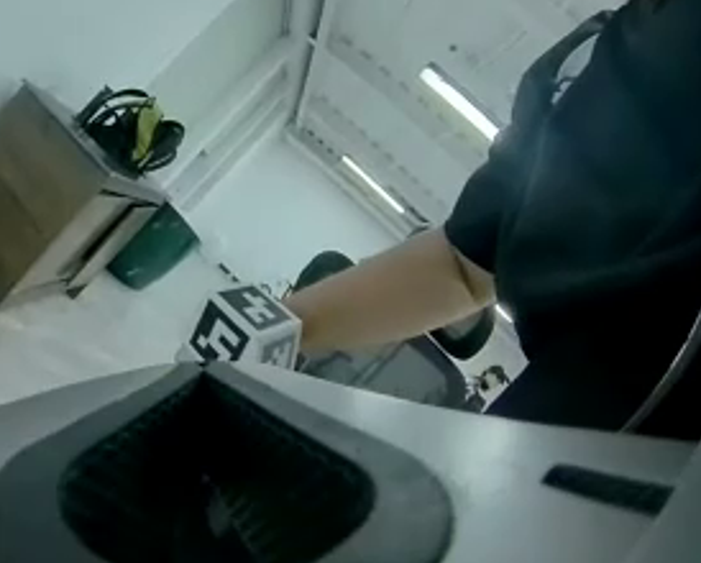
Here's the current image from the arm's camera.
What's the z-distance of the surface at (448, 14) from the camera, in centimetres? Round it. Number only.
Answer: 242
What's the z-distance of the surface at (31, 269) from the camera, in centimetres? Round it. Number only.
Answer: 96
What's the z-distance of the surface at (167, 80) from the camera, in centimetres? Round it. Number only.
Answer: 206
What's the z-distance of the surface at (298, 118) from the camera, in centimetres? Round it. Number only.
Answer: 528
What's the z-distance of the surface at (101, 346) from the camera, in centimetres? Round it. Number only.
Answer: 164
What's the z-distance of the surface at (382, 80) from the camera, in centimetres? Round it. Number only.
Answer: 363
